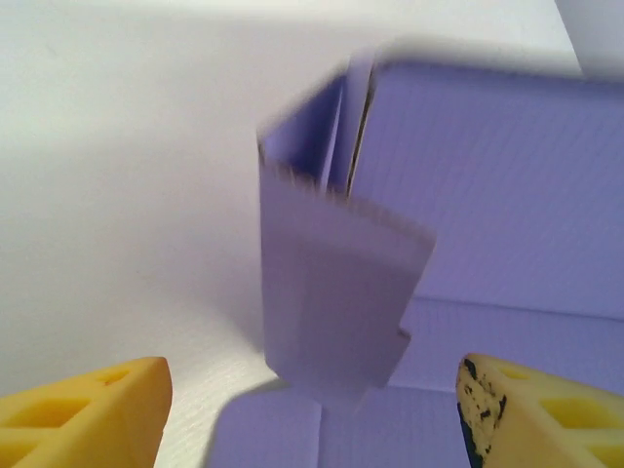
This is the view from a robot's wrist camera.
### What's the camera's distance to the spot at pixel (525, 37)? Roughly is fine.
around 42 cm

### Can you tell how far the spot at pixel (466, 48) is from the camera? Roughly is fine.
around 33 cm

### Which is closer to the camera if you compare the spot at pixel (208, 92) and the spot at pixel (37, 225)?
the spot at pixel (37, 225)

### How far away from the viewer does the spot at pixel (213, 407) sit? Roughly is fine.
around 14 cm

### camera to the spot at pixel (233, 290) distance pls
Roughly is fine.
around 15 cm

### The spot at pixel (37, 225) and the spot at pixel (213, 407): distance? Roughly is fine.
around 8 cm

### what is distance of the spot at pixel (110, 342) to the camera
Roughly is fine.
around 12 cm

